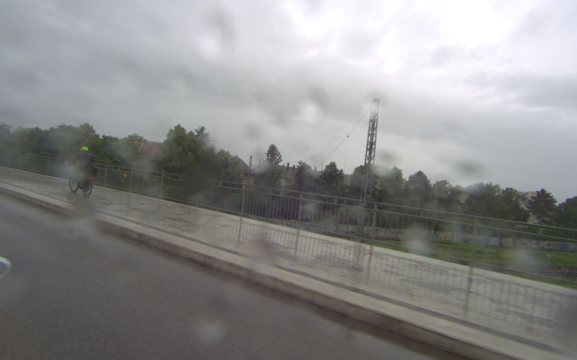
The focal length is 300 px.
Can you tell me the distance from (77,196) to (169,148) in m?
60.1

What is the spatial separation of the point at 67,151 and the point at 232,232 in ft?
249

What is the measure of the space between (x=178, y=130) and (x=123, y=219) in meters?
67.5

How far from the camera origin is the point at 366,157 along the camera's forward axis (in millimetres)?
19188

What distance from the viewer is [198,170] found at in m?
70.6

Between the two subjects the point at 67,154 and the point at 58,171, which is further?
the point at 67,154

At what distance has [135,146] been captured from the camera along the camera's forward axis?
69001 millimetres

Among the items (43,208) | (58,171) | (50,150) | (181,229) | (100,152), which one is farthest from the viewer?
(50,150)

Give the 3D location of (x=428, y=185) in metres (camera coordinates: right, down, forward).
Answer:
(35.74, -0.59, 76.63)

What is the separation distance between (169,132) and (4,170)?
47.3 meters

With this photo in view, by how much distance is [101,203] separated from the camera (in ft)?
33.1

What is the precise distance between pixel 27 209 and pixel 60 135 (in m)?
85.5

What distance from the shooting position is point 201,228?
7650 millimetres

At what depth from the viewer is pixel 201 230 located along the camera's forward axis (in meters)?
7.48

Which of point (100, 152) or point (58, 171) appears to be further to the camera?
point (100, 152)

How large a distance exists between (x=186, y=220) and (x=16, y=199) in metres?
6.09

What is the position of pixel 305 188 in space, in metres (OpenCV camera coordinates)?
(3.44, 0.15, 65.30)

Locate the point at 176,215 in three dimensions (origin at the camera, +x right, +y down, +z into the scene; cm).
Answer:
(-361, 84, 944)

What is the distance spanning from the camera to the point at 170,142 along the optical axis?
67.6 m

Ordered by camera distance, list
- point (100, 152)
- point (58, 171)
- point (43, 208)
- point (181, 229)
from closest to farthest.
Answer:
point (181, 229) < point (43, 208) < point (58, 171) < point (100, 152)

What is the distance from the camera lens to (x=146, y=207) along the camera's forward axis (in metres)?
10.4

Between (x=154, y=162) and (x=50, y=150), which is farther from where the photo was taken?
(x=50, y=150)

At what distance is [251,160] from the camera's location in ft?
196
